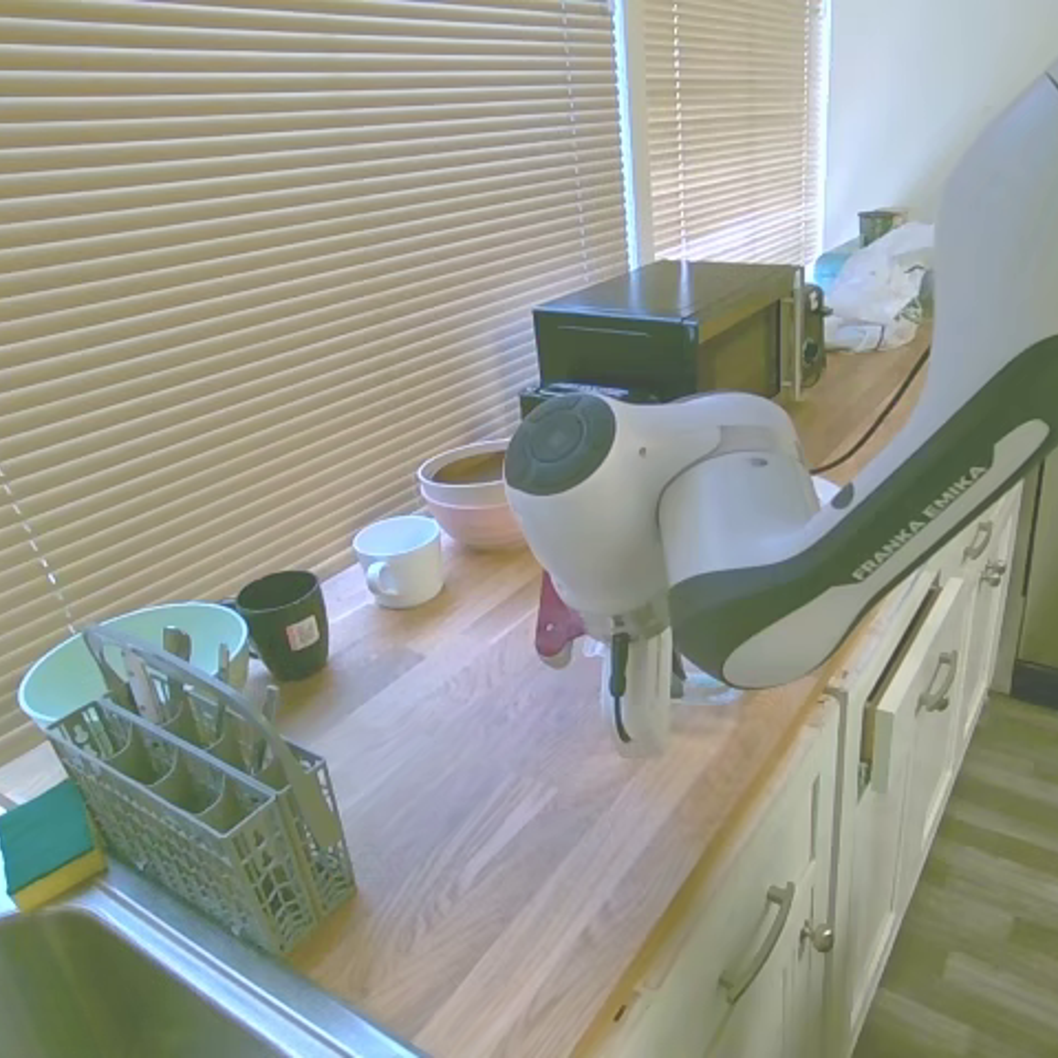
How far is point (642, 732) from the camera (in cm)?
60.3
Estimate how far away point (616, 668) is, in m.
0.58
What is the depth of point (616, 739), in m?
0.61
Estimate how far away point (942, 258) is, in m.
0.40
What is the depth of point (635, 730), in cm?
60.2
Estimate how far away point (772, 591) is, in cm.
43.8
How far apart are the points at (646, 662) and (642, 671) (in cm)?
0.8
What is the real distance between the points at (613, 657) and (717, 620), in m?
0.15
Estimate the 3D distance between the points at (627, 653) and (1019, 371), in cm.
32.4
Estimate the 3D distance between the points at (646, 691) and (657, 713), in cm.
3.7
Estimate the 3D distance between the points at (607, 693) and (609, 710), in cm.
1.2
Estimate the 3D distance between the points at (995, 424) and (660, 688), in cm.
33.2
